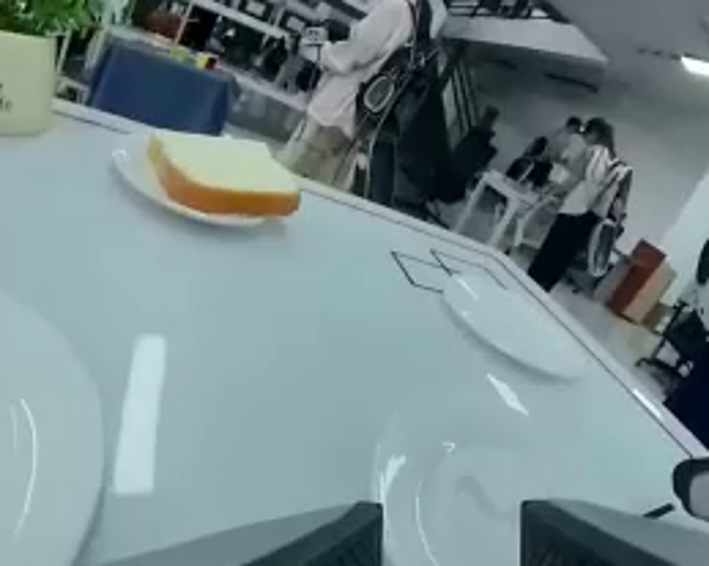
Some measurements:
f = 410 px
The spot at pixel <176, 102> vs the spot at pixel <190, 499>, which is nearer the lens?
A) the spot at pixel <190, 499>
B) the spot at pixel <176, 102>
A) the spot at pixel <190, 499>
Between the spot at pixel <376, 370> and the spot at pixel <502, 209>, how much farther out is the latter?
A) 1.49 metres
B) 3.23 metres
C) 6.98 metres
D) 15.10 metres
B) 3.23 metres
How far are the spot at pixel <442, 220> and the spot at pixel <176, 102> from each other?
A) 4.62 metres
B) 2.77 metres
B) 2.77 metres
